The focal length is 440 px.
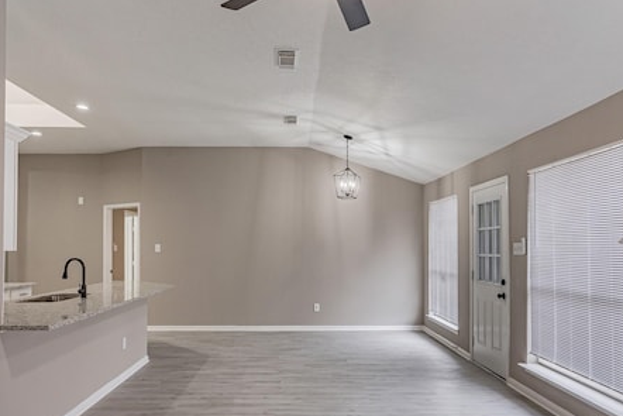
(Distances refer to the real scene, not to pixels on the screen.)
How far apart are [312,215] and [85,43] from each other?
418cm

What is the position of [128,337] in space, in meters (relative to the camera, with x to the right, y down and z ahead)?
(-1.92, 1.37, 4.49)

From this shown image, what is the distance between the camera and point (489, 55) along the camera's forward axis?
309 centimetres

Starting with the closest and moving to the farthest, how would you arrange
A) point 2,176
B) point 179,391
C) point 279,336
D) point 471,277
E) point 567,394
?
point 2,176, point 567,394, point 179,391, point 471,277, point 279,336

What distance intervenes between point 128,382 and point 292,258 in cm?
323

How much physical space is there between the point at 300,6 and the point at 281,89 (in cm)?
157

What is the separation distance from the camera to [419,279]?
7.02m

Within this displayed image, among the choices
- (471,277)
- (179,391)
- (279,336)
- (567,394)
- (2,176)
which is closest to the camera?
(2,176)

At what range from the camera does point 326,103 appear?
4.79 m

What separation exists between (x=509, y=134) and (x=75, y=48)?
3.81 metres

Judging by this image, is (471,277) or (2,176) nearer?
(2,176)

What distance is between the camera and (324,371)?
464 cm

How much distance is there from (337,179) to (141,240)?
322 cm

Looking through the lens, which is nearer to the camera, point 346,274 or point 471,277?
point 471,277

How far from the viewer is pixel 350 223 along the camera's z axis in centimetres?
702

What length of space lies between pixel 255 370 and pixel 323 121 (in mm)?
3033

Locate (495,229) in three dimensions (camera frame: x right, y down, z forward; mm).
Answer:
(1947, 236, 4707)

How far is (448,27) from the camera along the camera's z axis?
2891 millimetres

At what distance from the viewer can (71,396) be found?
3267 millimetres

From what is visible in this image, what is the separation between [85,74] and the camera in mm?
4053

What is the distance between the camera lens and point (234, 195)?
6.95 meters

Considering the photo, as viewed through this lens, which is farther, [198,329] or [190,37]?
[198,329]

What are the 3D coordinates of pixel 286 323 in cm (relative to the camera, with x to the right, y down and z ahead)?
(-40, 183, 680)
